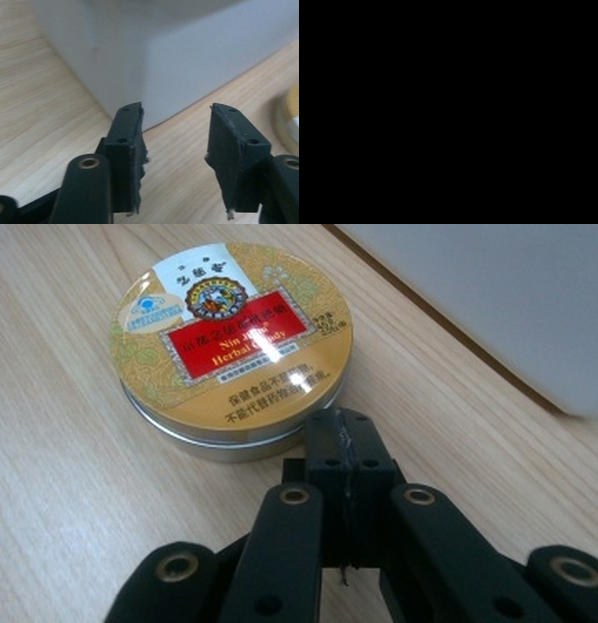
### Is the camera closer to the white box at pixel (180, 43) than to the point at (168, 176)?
yes

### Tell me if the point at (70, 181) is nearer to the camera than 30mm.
no

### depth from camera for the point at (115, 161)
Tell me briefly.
Its depth is about 75mm.

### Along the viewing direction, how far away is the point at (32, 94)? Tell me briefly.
Around 193mm.

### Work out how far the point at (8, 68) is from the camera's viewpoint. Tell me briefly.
It's 206mm away.

